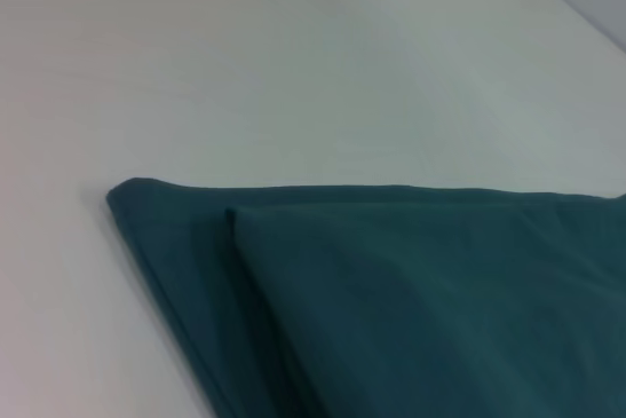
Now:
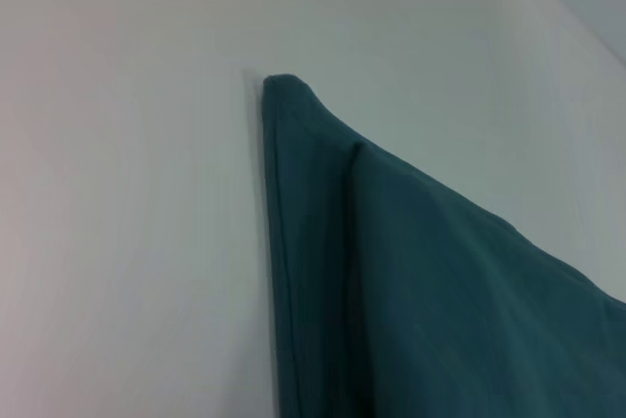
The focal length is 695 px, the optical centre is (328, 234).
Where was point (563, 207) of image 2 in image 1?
[461, 146]
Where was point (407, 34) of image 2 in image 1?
[236, 42]
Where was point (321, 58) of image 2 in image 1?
[133, 114]
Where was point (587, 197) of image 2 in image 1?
[486, 123]
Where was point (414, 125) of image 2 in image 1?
[265, 136]
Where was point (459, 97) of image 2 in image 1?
[312, 83]
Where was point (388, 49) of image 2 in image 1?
[216, 68]
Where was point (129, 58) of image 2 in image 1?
out of view
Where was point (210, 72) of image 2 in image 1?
out of view
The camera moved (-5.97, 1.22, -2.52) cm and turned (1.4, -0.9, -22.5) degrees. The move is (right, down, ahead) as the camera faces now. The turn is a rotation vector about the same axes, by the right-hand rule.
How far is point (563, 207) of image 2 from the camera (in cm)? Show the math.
Same point in image 1: (461, 146)
Lens distortion: small
Corrected for the turn = (461, 146) rotated by (-1.4, 0.9, 22.5) degrees = (492, 222)
Shift in x = 492 - 563 = -71 px
Pixels from centre = 492 - 328 = 164 px
Depth = (focal length * move right - pixels from centre * move ahead) / shift = (695 * (-5.97) - 164 * (-2.52)) / (-71) = (-4149.15 - (-413.28)) / (-71) = -3735.87 / (-71) = 52.6 cm
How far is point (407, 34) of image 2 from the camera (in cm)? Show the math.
Same point in image 1: (236, 42)
Lens distortion: small
Corrected for the turn = (236, 42) rotated by (-1.4, 0.9, 22.5) degrees = (324, 42)
Shift in x = 324 - 407 = -83 px
Pixels from centre = 324 - 328 = -4 px
Depth = (focal length * move right - pixels from centre * move ahead) / shift = (695 * (-5.97) - (-4) * (-2.52)) / (-83) = (-4149.15 - 10.08) / (-83) = -4159.23 / (-83) = 50.1 cm
